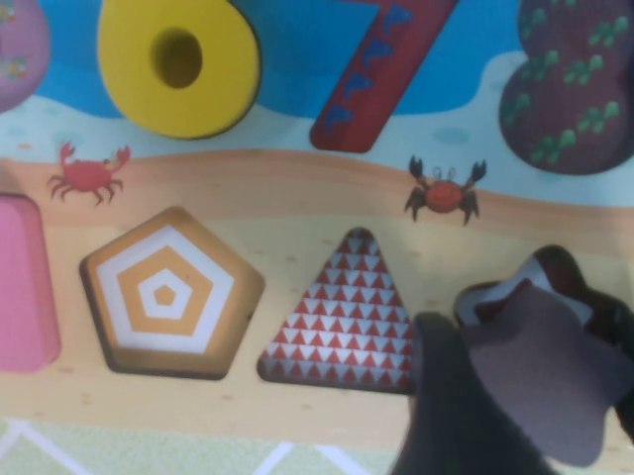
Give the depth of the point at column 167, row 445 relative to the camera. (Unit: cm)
14.1 cm.

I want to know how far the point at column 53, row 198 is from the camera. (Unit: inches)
5.3 in.

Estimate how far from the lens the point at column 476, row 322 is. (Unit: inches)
5.1 in.

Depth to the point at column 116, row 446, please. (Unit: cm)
14.2 cm.

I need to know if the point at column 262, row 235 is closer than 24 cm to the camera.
Yes.

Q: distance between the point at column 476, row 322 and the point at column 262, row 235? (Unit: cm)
5.1 cm.

